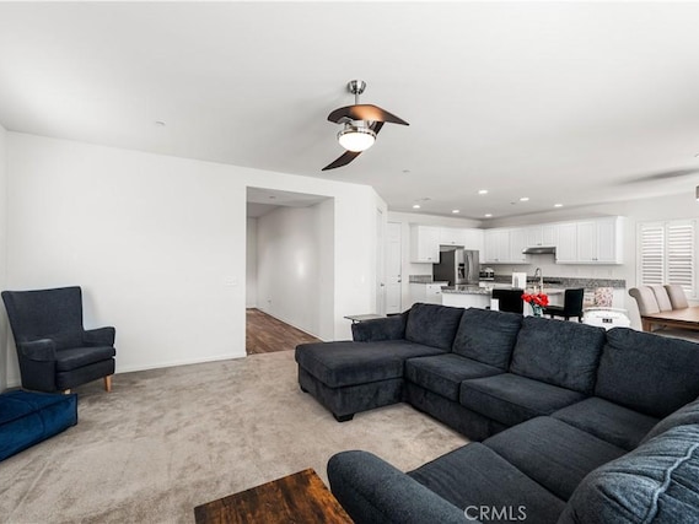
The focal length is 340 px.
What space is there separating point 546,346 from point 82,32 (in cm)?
377

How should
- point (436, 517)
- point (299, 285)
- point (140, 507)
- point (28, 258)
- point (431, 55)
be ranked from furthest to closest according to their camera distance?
1. point (299, 285)
2. point (28, 258)
3. point (431, 55)
4. point (140, 507)
5. point (436, 517)

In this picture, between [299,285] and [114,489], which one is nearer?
[114,489]

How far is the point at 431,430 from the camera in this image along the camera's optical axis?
9.01ft

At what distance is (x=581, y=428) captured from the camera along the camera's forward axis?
1.85 metres

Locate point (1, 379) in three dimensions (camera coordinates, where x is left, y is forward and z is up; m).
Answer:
(3.56, 3.39, -1.21)

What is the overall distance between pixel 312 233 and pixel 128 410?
4.00 m

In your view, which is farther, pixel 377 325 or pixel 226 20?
pixel 377 325

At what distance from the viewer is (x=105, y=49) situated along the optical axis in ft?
7.13

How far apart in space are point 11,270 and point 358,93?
404 centimetres

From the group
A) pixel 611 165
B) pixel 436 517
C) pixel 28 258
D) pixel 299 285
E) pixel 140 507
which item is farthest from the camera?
pixel 299 285

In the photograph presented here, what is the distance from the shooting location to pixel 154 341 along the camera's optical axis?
4277mm

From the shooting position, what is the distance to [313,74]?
8.01ft

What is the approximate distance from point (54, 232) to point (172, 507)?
346cm

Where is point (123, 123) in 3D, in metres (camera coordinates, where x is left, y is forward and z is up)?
(2.26, 3.33, 1.38)

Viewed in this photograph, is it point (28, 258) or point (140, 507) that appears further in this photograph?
point (28, 258)

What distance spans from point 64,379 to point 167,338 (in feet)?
4.55

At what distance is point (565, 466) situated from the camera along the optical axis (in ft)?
4.84

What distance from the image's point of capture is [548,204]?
748 centimetres

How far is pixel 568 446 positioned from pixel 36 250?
16.5ft

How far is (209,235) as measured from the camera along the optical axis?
4.65 meters

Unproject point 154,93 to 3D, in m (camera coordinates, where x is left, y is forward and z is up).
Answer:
(1.60, 2.74, 1.38)

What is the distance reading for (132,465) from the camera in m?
2.23
